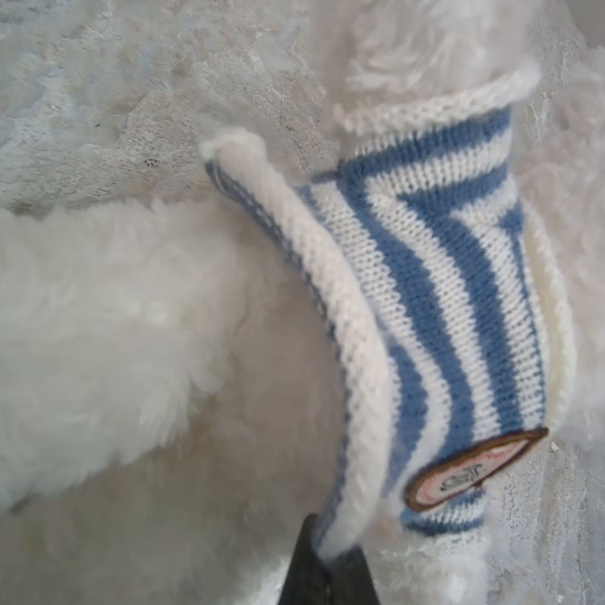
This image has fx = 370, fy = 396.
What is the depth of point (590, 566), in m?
0.241
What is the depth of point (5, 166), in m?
0.165
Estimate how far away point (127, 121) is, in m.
0.195
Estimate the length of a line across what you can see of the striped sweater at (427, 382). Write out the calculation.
Actual size ~ 12.2 cm
Edges: (361, 148), (470, 530)
Size in the image = sqrt((470 - 361)**2 + (530 - 148)**2) = 397 px
